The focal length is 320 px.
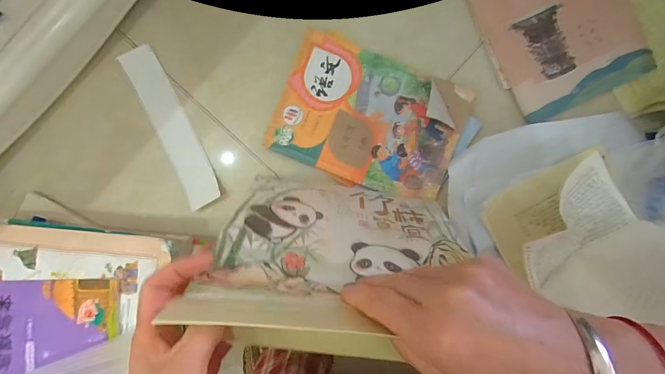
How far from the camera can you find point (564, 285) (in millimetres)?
441

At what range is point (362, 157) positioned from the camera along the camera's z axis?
0.467 meters

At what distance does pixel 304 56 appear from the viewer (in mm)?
463

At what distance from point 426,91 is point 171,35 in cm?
38.7

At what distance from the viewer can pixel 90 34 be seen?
0.456 metres

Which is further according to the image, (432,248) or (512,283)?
(432,248)

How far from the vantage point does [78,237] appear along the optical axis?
0.397 metres

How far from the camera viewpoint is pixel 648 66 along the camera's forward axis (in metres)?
0.447

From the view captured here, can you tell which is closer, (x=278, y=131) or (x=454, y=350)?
(x=454, y=350)

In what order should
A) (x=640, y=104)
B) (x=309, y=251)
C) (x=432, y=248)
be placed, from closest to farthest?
(x=309, y=251)
(x=432, y=248)
(x=640, y=104)

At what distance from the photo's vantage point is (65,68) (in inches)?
18.39

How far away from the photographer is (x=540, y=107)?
470 millimetres

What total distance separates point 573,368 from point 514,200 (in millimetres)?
325

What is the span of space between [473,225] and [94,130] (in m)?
0.581

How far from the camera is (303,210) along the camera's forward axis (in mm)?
355

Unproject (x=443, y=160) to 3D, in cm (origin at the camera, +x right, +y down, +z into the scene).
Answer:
(15.8, -3.8, 46.2)

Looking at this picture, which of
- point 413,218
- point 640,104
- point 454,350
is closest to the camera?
point 454,350

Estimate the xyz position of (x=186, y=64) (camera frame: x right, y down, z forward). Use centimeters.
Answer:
(-22.0, -18.4, 48.6)

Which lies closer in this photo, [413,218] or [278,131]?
[413,218]

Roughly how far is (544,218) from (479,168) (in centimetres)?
11.9

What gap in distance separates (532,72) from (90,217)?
693 mm

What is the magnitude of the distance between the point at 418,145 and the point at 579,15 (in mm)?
305

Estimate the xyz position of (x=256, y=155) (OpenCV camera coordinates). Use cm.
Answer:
(-11.4, -4.8, 48.3)
